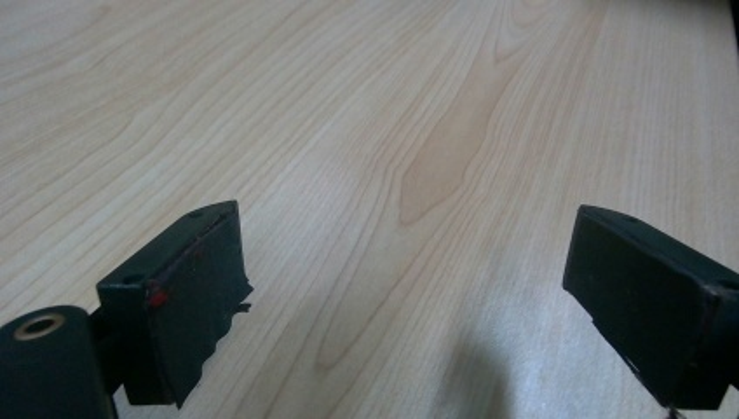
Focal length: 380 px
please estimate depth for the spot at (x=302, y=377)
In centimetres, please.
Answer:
That's 10.8 cm.
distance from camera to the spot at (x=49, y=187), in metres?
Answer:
Somewhere near 0.143 m.
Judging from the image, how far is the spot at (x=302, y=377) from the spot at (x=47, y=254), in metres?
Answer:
That's roughly 0.097 m.
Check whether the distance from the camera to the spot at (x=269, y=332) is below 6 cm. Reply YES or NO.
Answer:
NO
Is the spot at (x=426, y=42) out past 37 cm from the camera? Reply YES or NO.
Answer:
NO
